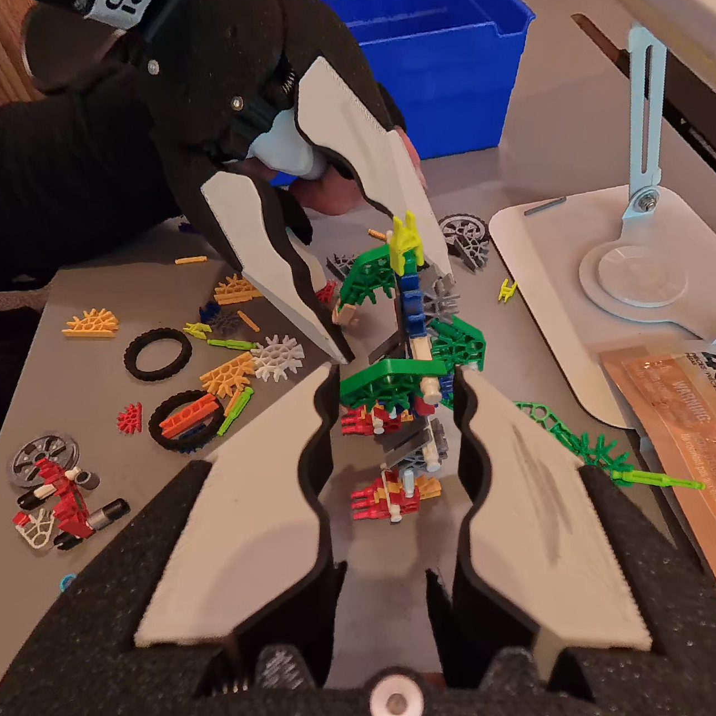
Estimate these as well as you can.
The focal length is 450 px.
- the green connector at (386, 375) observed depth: 5.8 inches
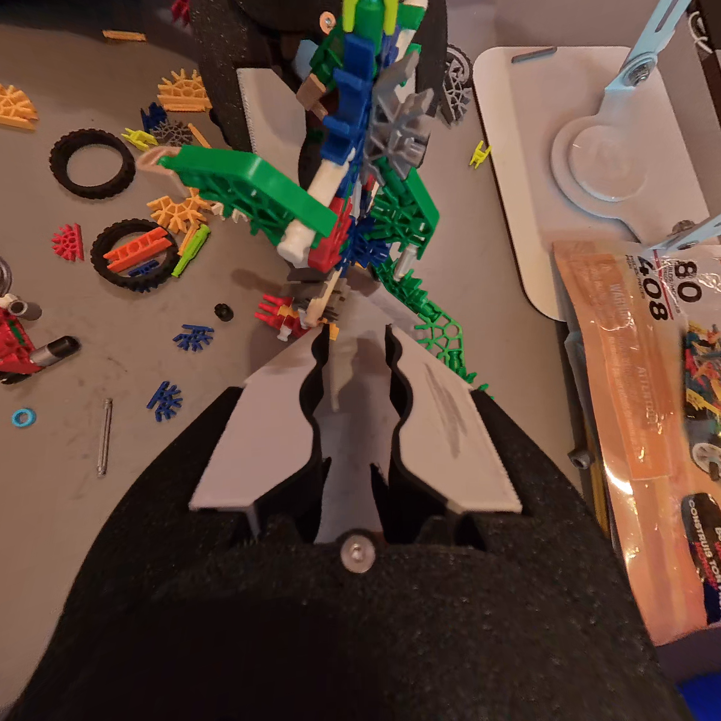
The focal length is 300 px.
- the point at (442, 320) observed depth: 7.9 inches
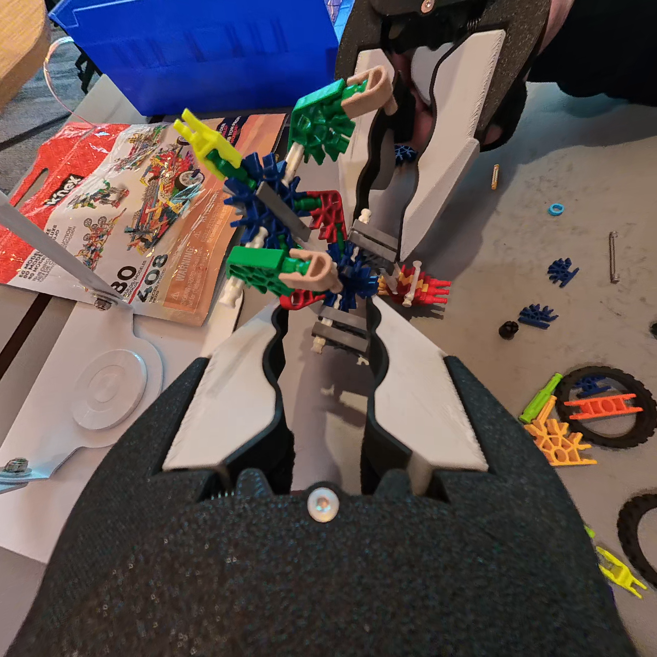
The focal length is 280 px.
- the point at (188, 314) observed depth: 8.9 inches
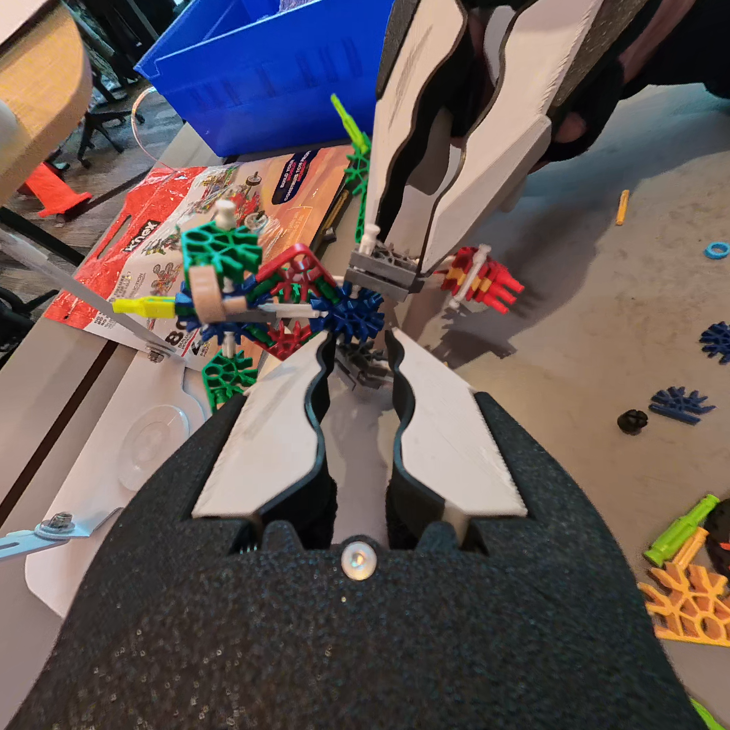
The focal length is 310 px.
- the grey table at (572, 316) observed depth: 7.0 inches
